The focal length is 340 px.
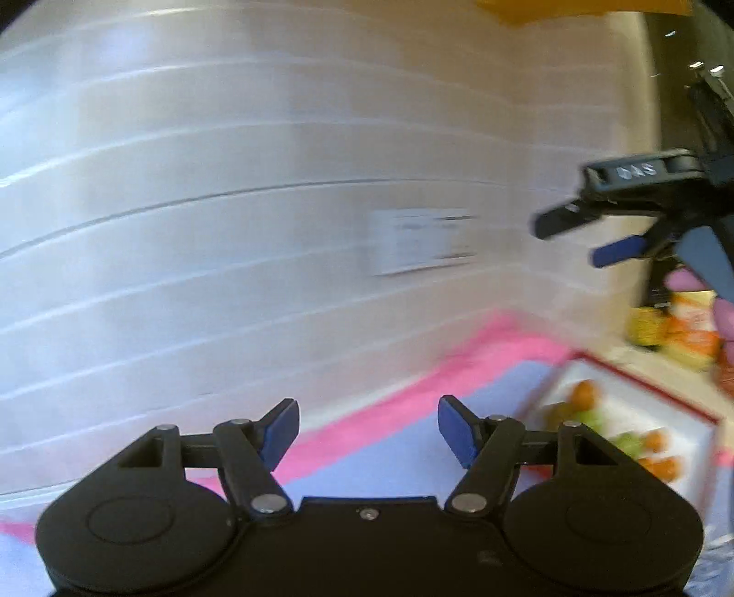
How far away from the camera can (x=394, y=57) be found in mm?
345

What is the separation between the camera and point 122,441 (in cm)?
33.2

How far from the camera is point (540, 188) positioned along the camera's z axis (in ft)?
1.709

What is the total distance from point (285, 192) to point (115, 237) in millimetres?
191

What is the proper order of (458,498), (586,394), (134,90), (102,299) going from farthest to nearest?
(586,394) → (102,299) → (134,90) → (458,498)

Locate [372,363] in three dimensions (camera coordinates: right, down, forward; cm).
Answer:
(0.6, 6.4, 50.3)

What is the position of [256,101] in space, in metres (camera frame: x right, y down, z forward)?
(-0.118, -0.229, 0.292)

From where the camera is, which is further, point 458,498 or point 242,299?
point 242,299

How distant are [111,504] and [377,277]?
0.423 meters

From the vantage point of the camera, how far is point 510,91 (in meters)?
0.456

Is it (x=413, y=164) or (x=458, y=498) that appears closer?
(x=458, y=498)

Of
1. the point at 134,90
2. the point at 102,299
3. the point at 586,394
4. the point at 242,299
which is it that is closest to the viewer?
the point at 134,90

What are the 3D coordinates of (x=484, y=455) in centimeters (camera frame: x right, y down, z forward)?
(2.9, 3.4, 7.7)

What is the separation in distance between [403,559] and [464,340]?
0.576 meters

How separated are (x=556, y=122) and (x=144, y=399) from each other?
28.81 inches

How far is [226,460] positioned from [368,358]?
42.3 centimetres

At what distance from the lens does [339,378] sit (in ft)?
1.573

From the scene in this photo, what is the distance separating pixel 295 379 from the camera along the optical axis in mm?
442

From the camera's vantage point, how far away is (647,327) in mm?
579

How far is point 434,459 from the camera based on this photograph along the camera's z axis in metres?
0.419

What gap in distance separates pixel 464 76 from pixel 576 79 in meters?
0.197

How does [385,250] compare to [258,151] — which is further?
[385,250]

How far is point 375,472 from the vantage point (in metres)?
0.402
